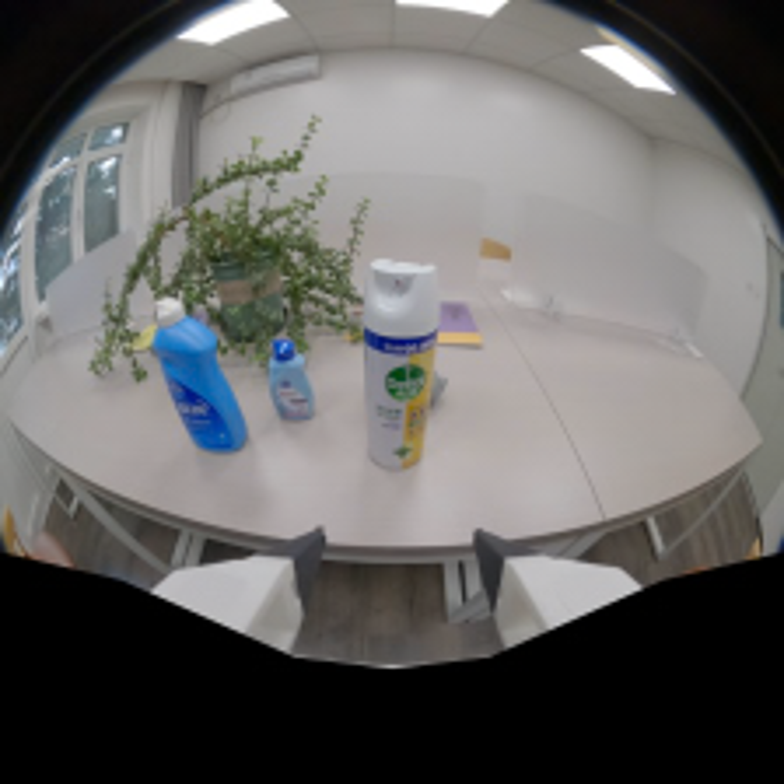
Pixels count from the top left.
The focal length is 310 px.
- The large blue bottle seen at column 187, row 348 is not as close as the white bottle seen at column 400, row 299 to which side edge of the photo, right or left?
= right
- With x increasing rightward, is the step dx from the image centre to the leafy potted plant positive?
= no
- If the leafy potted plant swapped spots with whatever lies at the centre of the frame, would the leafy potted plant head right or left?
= right
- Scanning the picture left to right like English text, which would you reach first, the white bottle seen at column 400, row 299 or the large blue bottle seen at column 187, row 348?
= the large blue bottle
